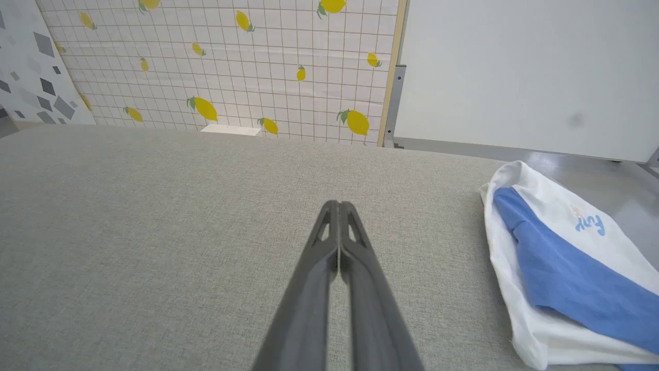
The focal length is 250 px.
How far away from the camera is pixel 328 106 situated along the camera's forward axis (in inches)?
35.61

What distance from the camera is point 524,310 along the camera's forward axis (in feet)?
0.609

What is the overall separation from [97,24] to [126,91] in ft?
0.785

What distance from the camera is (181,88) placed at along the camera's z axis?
952 millimetres

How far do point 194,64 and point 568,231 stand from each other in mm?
1075

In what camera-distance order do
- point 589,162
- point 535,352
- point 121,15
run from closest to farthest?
point 535,352 → point 121,15 → point 589,162

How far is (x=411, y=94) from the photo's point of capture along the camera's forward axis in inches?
39.49

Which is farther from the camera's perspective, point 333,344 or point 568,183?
point 568,183

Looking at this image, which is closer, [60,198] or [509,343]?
[509,343]

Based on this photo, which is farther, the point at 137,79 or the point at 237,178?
the point at 137,79

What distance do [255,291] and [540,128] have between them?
125.4cm

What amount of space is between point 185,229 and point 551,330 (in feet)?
1.073

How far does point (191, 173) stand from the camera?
34.1 centimetres

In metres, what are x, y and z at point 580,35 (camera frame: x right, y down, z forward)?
(0.848, -0.505, 0.804)

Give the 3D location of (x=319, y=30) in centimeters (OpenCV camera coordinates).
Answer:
(-3.0, -47.5, 76.8)

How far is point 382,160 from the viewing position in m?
0.401

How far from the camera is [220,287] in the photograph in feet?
0.703

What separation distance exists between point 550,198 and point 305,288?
12.18 inches

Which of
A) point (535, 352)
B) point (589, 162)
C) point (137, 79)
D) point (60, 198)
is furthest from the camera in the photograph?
point (589, 162)

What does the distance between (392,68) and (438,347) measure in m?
0.798

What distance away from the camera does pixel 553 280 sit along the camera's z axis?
195 mm

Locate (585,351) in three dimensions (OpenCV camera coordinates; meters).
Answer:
(0.194, 0.126, 0.180)

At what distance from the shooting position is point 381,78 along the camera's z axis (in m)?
0.823
